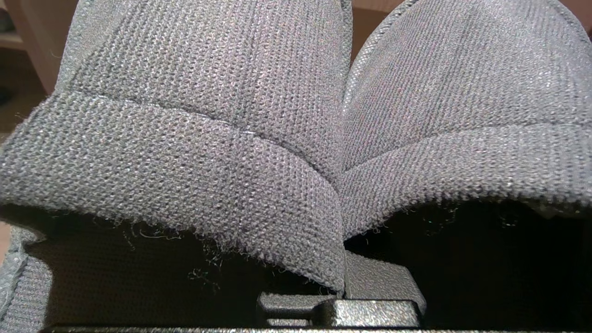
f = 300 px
* **viewer distance to the spot at (50, 64):** 72.4 centimetres
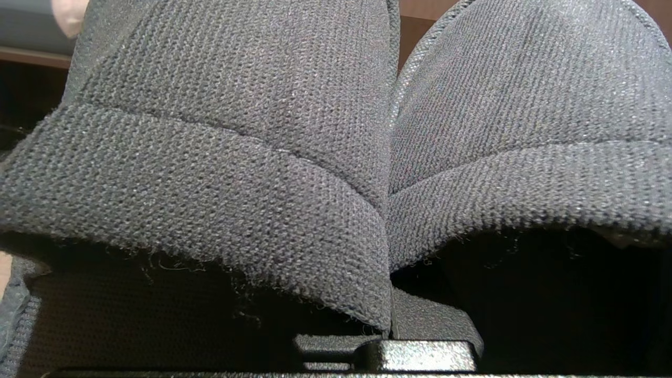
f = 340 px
* **viewer distance to the spot at (31, 34):** 71.4 centimetres
